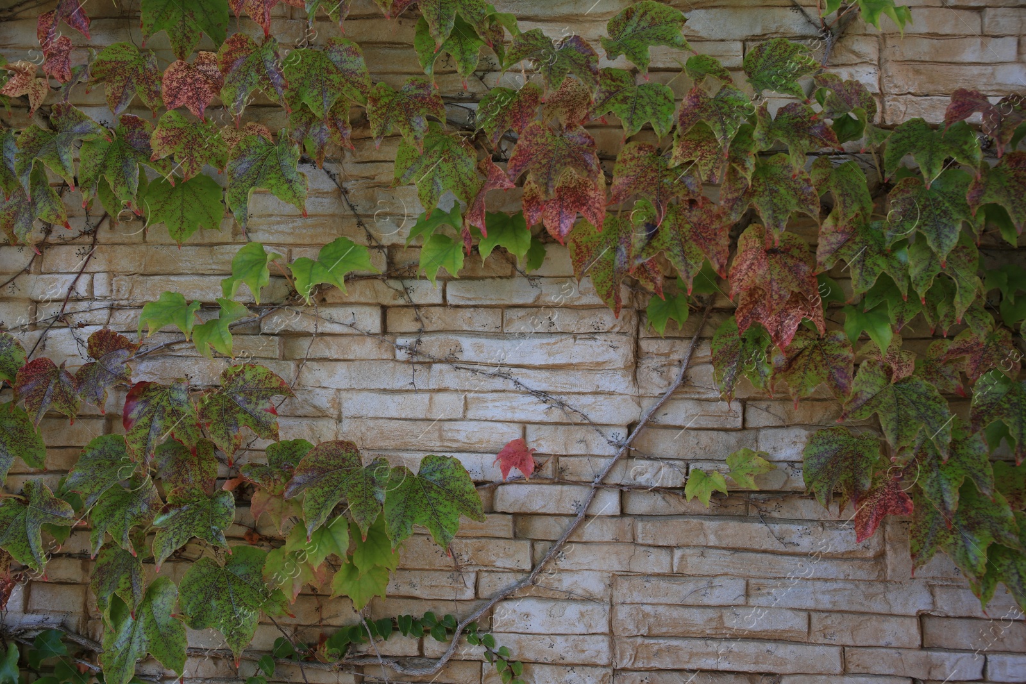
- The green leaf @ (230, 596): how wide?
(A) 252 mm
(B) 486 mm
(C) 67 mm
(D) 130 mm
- (D) 130 mm
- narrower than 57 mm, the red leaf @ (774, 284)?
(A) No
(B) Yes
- (A) No
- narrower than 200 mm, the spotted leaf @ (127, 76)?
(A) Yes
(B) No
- (A) Yes
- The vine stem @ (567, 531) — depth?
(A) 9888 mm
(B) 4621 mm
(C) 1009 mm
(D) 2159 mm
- (C) 1009 mm
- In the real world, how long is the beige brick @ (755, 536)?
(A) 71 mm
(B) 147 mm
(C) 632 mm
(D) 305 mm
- (D) 305 mm
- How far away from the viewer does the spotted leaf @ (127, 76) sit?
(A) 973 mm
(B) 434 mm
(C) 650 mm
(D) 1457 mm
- (A) 973 mm
